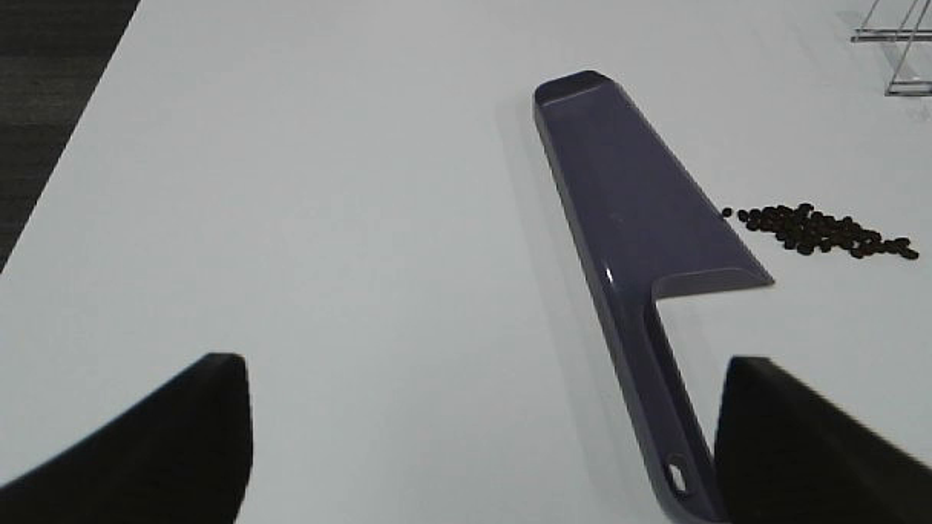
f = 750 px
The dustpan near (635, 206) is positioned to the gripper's right.
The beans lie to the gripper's right.
